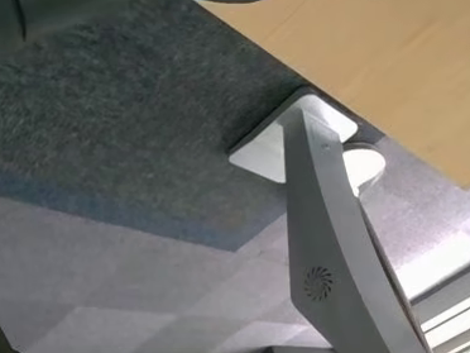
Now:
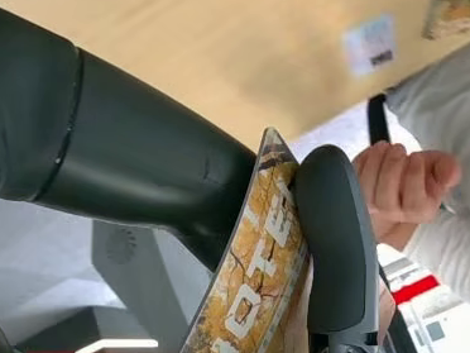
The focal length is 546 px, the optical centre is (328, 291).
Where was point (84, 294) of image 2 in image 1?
[265, 334]
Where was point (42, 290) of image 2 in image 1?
[230, 334]
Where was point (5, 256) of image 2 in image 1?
[200, 305]
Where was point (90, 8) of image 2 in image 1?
[376, 43]
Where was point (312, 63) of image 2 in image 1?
out of view
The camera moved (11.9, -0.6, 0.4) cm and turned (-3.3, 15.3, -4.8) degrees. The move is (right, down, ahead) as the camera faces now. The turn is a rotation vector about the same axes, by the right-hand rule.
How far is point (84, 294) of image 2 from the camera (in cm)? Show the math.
In image 1: (265, 334)
Lens distortion: small
Without the rotation = (265, 334) rotated by (3.3, -15.3, 4.8) degrees = (107, 292)
Parallax in x = 107 - 84 = 23 px
Pixels from centre = 107 - 328 = -221 px
Depth = (focal length * move right - pixels from centre * move ahead) / parallax = (546 * 11.9 - (-221) * 0.4) / 23 = (6497.4 - (-88.4)) / 23 = 6585.8 / 23 = 286.3 cm
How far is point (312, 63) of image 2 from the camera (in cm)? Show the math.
In image 1: out of view, so can't triangulate
Estimated depth: about 55.7 cm
